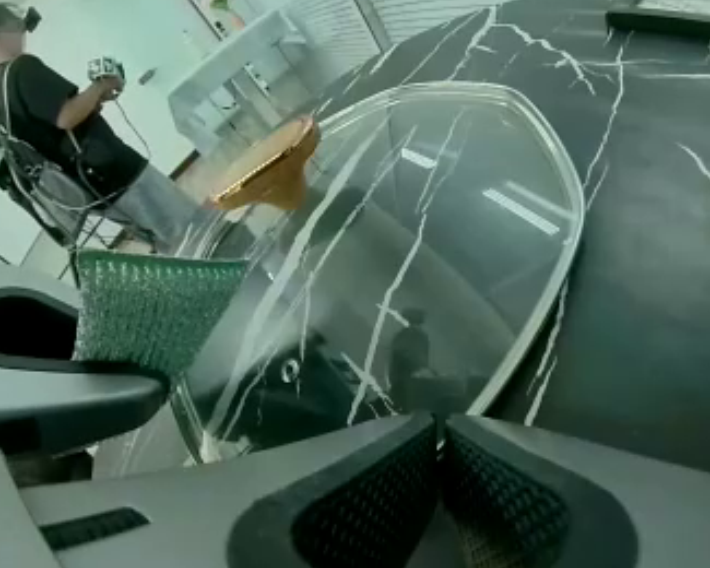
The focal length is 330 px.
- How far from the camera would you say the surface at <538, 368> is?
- 106 mm
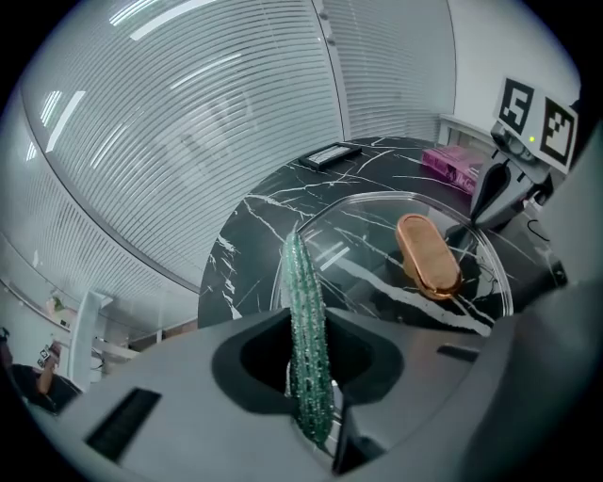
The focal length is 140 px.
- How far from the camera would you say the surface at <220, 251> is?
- 248 mm
